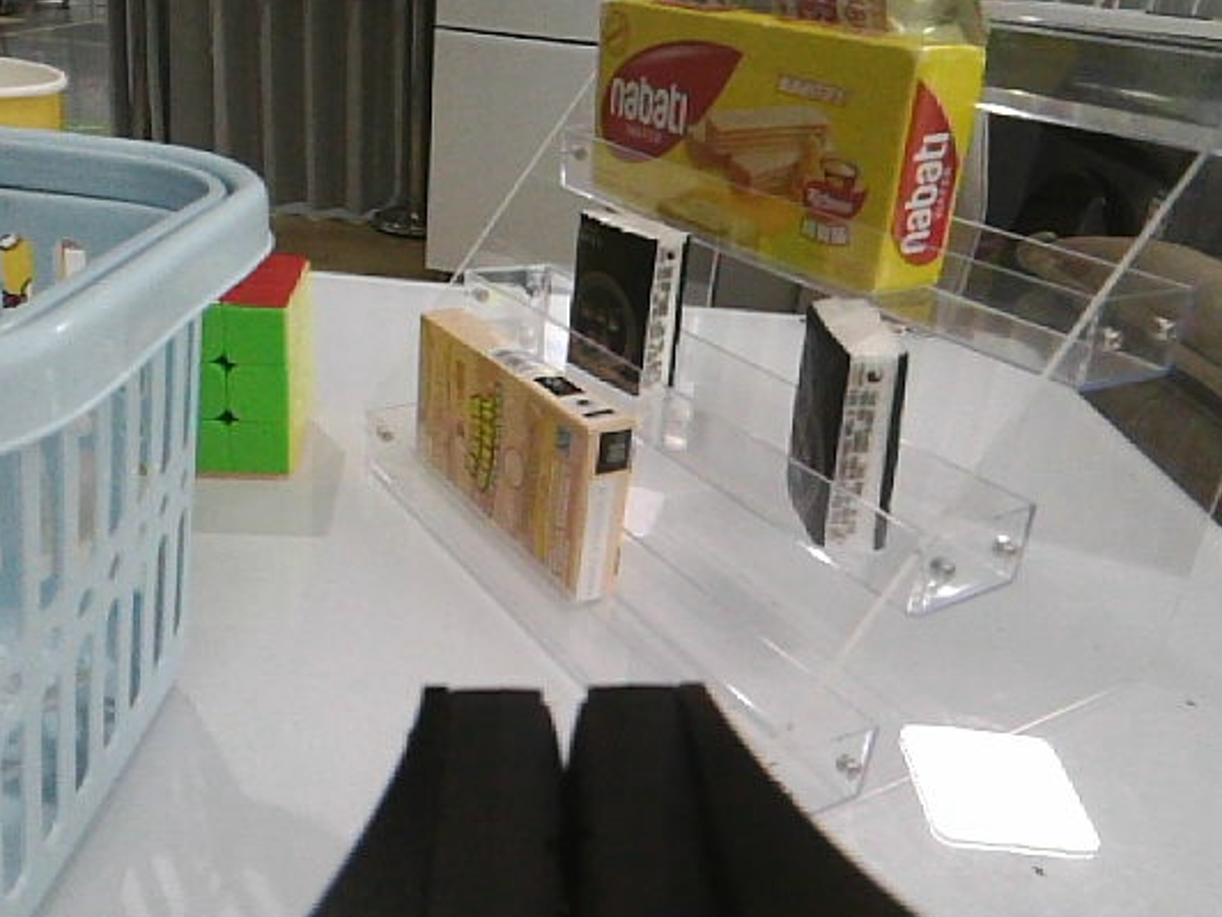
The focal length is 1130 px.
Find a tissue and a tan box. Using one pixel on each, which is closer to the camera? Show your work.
Tissue: at (848, 424), depth: about 37.4 cm
Tan box: at (524, 451), depth: about 49.1 cm
Comparison: 37.4 < 49.1
Answer: tissue
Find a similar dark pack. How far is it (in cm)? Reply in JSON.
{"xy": [625, 299], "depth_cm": 49.9}
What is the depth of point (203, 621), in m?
0.46
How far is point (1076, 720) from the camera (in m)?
0.45
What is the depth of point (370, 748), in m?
0.40
